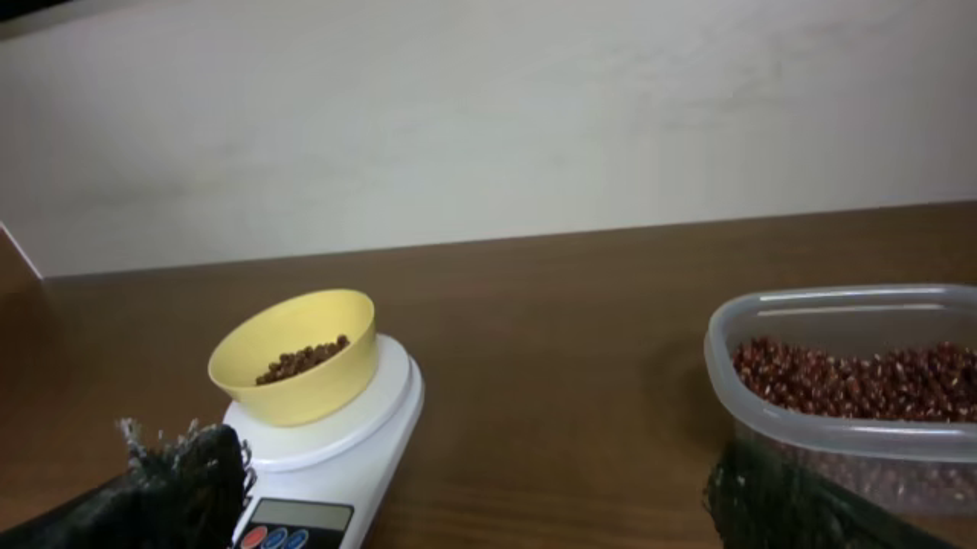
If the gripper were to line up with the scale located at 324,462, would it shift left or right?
left
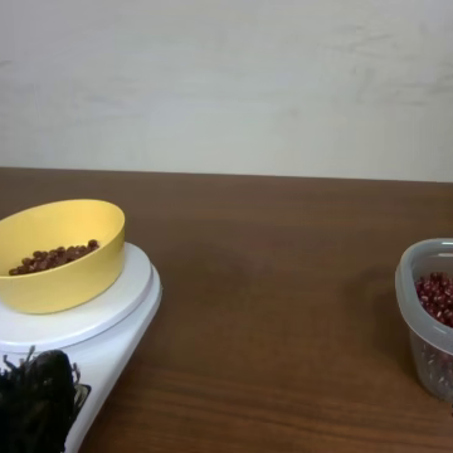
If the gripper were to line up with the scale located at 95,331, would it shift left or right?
left
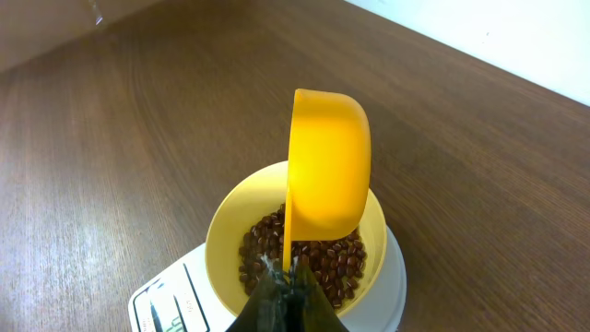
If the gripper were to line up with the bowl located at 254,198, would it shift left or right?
left
